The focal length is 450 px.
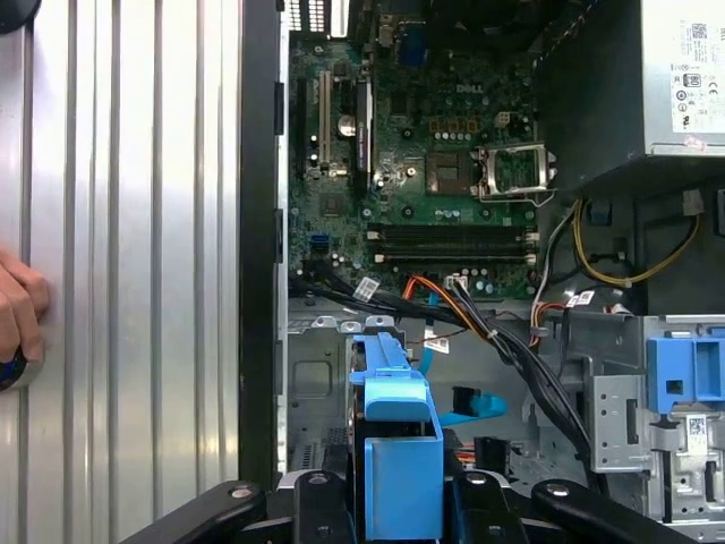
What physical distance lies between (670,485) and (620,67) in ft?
0.932

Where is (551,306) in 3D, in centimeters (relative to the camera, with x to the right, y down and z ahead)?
(17.2, 2.6, 40.3)

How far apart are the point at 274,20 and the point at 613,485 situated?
371mm

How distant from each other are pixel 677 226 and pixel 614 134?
0.419ft

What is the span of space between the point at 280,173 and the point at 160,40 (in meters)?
0.282

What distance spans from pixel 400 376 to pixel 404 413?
0.015 m

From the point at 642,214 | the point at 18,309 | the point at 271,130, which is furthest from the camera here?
the point at 642,214

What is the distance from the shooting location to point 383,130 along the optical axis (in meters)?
0.424

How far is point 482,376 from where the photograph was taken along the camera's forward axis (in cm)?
43.1

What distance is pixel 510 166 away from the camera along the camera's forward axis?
427mm

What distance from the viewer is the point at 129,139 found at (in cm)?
42.6

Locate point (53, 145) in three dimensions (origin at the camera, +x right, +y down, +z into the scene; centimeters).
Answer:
(-28.9, -12.4, 42.0)

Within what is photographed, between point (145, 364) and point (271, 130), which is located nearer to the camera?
point (271, 130)

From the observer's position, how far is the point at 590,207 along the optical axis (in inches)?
17.45

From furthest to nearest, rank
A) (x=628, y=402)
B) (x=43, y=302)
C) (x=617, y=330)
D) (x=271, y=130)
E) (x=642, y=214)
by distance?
(x=642, y=214) > (x=43, y=302) > (x=617, y=330) > (x=628, y=402) > (x=271, y=130)

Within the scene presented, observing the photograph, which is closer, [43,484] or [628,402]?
[628,402]

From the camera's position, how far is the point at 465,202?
0.425 meters

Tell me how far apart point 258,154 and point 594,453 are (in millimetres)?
276

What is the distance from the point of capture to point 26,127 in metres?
0.419

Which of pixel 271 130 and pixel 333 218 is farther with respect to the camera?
pixel 333 218

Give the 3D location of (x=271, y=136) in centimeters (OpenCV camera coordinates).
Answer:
(-5.1, -8.1, 25.8)

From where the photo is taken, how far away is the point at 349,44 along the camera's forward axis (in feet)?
1.394

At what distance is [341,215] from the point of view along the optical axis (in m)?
0.416
